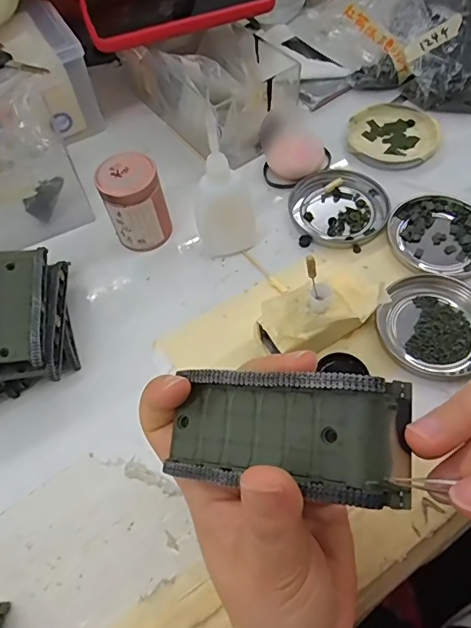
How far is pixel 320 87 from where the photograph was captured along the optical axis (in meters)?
0.468

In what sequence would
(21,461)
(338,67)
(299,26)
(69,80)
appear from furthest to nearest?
1. (299,26)
2. (338,67)
3. (69,80)
4. (21,461)

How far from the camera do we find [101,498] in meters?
0.291

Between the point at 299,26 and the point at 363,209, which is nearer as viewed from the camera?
the point at 363,209

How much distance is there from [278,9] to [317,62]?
0.334 ft

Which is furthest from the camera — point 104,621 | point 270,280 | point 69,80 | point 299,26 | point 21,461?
point 299,26

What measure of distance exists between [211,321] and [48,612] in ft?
0.639

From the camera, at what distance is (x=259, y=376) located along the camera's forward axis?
185mm

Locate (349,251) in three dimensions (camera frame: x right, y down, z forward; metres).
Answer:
(0.089, -0.049, 0.370)

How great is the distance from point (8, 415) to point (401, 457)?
26.2cm

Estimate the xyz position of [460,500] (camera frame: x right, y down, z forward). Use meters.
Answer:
(0.068, 0.056, 0.146)

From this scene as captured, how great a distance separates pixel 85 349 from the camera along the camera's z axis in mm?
341

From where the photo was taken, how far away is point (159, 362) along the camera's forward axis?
333 millimetres

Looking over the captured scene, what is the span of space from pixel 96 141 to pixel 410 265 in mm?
327

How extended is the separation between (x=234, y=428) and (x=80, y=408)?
0.167 metres

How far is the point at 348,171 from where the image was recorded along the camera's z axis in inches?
16.00

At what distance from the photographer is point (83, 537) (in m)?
0.280

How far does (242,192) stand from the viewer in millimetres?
340

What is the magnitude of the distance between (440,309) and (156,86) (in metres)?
0.316

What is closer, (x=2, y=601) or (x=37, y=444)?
(x=2, y=601)

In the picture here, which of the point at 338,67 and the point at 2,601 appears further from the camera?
the point at 338,67

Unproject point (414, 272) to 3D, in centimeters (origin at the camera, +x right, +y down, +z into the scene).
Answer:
(13.3, -3.1, 35.4)

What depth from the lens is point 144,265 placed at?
0.378m
